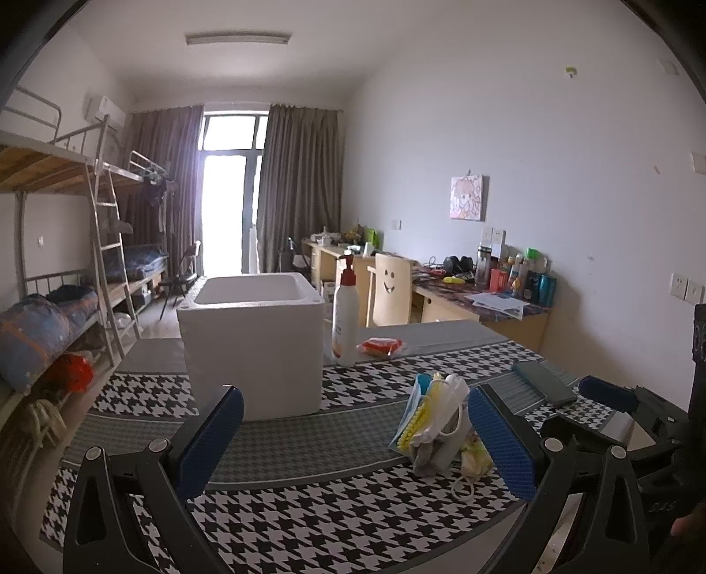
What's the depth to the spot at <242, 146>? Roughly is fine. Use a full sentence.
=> The camera sees the spot at <242, 146> at a depth of 313 cm.
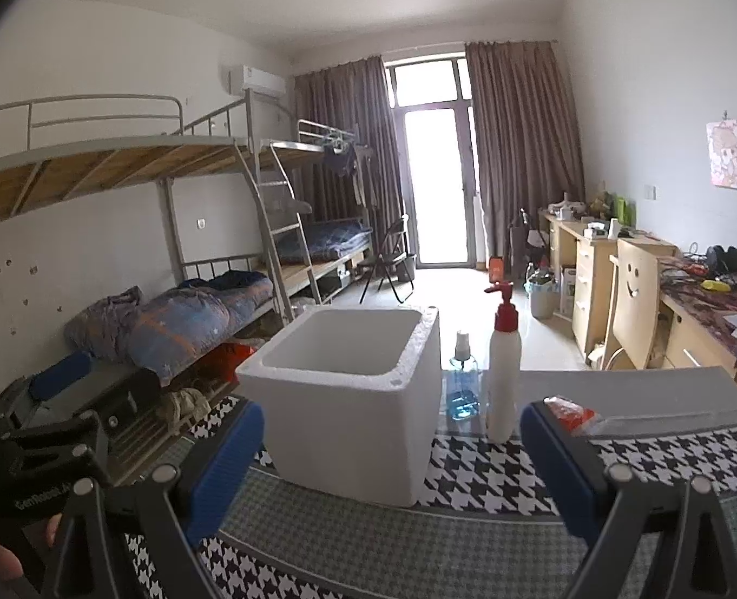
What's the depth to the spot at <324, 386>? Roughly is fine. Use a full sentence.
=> The camera sees the spot at <324, 386> at a depth of 26 cm.
